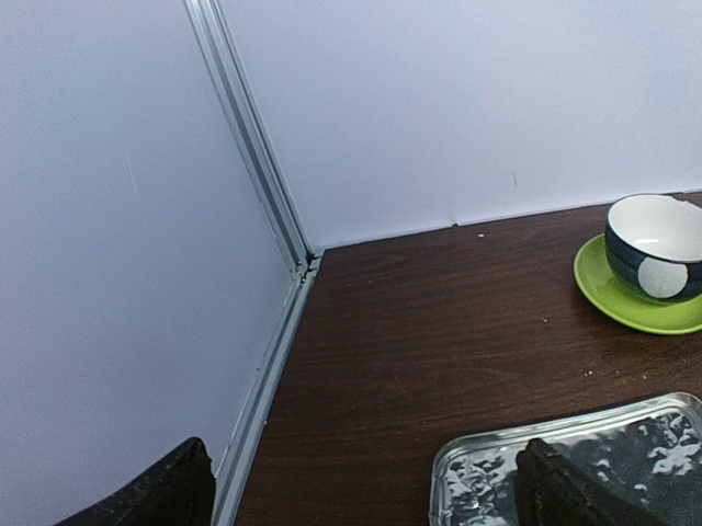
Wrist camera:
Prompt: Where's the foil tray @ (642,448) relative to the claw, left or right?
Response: right

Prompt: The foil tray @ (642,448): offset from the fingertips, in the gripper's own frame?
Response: right by 17.4 cm, then down by 8.0 cm, then forward by 4.5 cm

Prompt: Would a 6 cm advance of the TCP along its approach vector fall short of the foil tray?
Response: no

